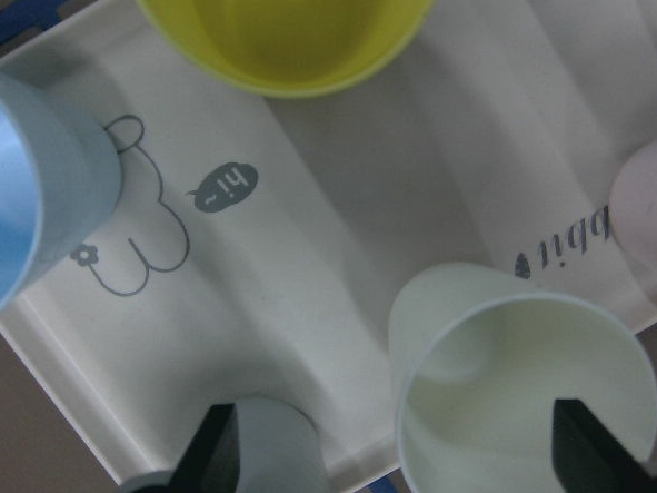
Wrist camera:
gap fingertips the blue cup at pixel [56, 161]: 119 millimeters.
